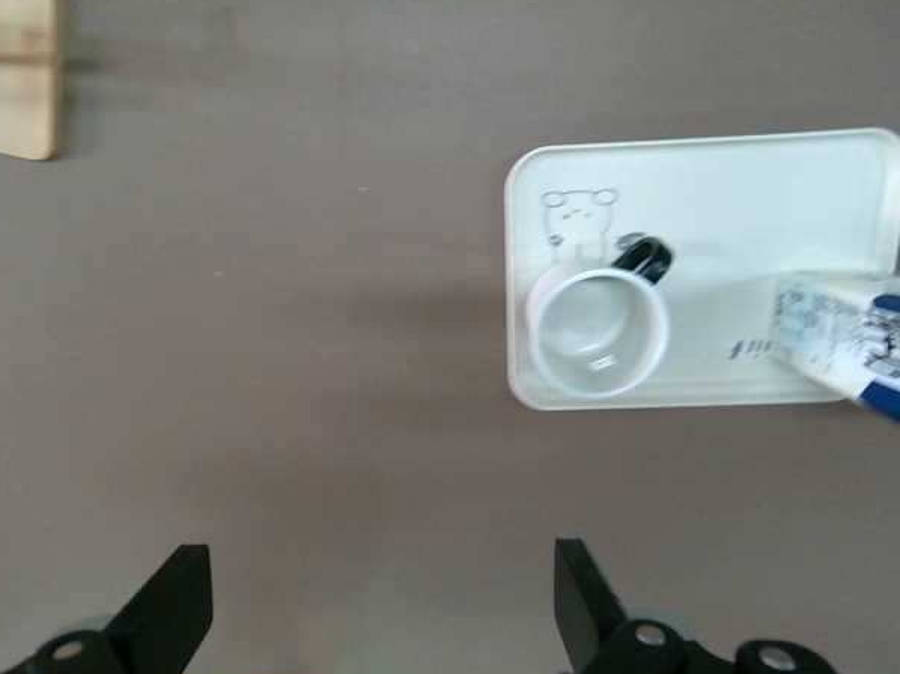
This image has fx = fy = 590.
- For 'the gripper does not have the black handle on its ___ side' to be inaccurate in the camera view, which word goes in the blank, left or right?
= right
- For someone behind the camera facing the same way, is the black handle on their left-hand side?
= no
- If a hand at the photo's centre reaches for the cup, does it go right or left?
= right
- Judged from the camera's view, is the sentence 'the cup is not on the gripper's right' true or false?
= false
